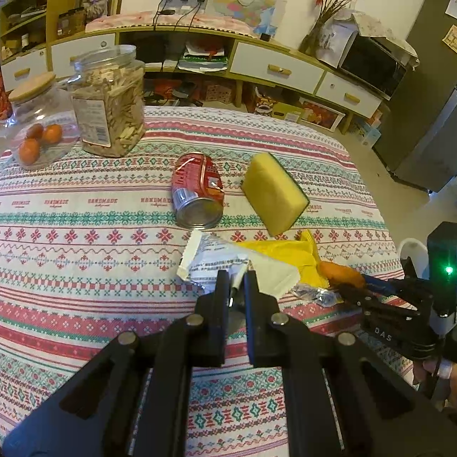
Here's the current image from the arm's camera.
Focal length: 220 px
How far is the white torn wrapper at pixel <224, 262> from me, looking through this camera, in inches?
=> 5.8
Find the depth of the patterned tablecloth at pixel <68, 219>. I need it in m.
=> 0.200
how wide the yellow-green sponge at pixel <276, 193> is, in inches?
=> 3.5
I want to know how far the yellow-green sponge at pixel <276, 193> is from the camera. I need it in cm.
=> 23.2
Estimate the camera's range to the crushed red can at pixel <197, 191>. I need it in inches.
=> 8.7
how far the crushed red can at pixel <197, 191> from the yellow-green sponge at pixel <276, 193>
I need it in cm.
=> 8.4
